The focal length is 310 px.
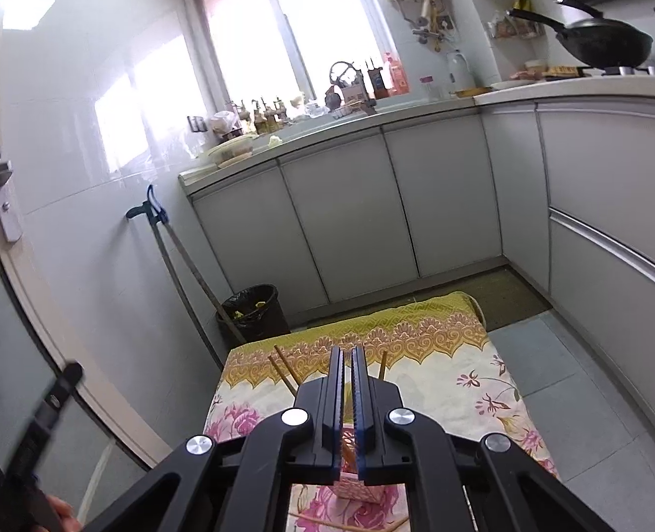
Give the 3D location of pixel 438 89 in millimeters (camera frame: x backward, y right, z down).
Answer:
(-1353, 569, -950)

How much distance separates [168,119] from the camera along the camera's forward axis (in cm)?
110.2

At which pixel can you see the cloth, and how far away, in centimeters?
[452, 352], 52.9 centimeters

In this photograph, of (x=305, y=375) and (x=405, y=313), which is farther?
(x=405, y=313)

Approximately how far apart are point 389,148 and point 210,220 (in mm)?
753

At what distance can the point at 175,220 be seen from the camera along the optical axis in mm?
1028

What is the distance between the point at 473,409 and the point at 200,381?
0.815 m

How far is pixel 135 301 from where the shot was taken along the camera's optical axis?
28.42 inches

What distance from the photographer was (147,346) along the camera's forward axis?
0.712 m

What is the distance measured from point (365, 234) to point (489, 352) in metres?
0.770

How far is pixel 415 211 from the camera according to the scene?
1148 millimetres

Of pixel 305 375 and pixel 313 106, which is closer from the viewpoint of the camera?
pixel 305 375

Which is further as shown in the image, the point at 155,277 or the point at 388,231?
the point at 388,231

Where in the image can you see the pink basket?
[360, 491]

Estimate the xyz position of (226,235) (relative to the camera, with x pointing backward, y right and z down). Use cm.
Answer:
(-121.2, -41.7, -12.8)

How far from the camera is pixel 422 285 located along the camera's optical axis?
4.190ft

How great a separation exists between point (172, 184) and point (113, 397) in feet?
2.816

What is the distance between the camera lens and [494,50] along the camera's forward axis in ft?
3.333

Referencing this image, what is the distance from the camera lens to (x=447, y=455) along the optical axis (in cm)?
5.7
